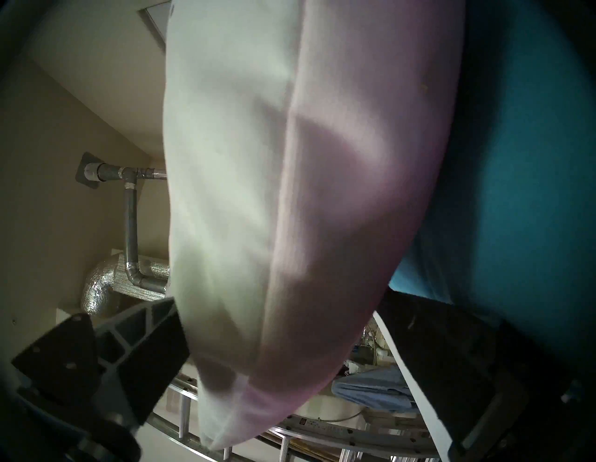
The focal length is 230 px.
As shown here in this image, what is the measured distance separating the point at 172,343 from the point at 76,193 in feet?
8.217

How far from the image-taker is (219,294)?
0.065 metres

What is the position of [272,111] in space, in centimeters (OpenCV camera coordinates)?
(-0.5, -2.5, 4.6)

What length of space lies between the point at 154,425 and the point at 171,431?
0.120 meters

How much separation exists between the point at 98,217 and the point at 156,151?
942 mm

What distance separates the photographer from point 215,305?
6.6cm

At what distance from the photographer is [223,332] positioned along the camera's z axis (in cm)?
6.7

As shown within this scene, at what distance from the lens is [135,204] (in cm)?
171.1

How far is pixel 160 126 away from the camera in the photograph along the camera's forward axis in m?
1.907

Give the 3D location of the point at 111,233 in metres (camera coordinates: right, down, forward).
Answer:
(-1.900, 0.042, 2.106)

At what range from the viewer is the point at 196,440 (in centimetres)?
106.3

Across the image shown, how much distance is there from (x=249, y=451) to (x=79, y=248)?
2.169 meters

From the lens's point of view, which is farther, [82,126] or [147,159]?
[147,159]

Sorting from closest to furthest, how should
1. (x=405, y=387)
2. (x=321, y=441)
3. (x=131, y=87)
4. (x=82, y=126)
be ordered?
(x=321, y=441) → (x=405, y=387) → (x=131, y=87) → (x=82, y=126)

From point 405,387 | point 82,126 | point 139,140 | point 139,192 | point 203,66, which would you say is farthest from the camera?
point 139,192

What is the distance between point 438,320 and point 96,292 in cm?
249.6

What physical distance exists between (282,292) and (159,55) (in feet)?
5.576

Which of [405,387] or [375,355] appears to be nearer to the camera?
[405,387]

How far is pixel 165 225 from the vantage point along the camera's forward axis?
2363 mm

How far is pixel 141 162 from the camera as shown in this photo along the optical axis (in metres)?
2.395

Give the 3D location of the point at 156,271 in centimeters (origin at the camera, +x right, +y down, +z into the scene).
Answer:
(-111.3, 33.1, 171.1)

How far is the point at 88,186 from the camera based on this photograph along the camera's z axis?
5.867 ft

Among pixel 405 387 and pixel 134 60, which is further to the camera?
pixel 134 60
